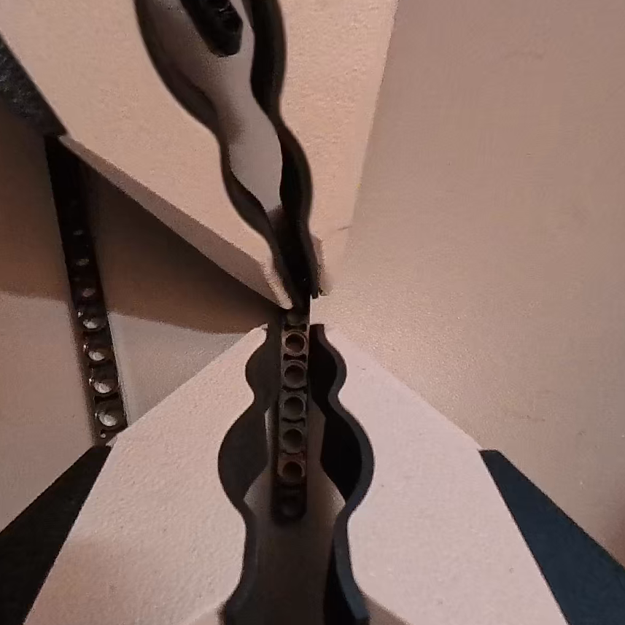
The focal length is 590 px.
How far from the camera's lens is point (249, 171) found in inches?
6.70

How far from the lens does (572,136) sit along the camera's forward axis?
0.644ft

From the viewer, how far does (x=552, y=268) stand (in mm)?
179

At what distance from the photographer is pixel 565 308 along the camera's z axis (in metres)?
0.18

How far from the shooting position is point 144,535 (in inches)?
2.94

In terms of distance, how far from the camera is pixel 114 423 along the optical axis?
13.8 centimetres

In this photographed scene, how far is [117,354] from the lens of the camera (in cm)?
14.6

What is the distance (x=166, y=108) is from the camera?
0.10 meters

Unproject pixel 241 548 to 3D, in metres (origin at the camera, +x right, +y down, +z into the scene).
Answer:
(-0.009, 0.031, 0.073)

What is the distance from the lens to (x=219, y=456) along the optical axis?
90 millimetres
